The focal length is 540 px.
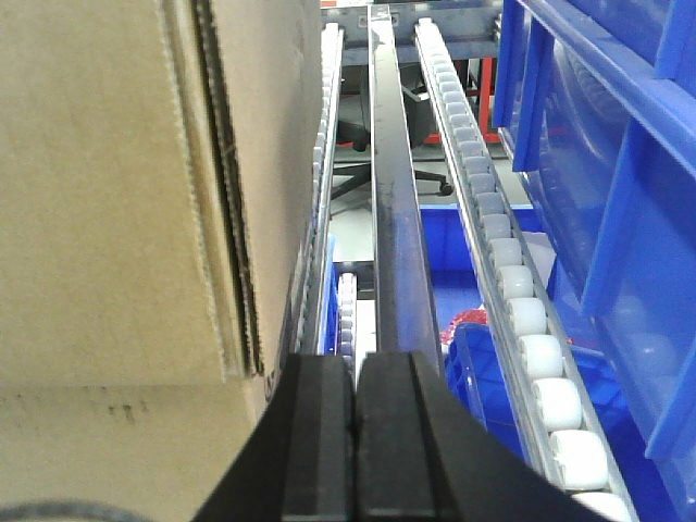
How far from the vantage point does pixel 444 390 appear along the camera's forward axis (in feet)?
0.309

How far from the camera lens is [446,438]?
7.9cm

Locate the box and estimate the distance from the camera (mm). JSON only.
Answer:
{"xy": [121, 196], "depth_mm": 141}

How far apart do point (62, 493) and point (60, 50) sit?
0.190 metres

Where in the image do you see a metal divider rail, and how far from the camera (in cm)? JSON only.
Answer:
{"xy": [397, 218], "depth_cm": 44.1}

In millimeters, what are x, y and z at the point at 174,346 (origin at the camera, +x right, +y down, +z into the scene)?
(-53, 31, 165)

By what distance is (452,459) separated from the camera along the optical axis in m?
0.074

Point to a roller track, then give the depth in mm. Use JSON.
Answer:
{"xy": [511, 283], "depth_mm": 417}

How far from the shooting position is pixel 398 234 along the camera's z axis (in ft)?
1.377

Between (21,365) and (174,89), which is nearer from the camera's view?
(174,89)

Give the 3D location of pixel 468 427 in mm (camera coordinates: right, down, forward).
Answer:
(18, 28, 82)

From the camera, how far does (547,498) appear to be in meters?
0.065

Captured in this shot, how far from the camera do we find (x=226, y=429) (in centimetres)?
21.0

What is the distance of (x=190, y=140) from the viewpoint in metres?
0.138

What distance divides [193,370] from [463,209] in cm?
39.2

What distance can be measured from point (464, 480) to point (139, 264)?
112 millimetres

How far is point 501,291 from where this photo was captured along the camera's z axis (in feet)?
1.359

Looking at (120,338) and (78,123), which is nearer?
(78,123)

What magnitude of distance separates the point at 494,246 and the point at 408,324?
0.159 m

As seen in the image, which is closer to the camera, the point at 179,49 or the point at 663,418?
the point at 179,49
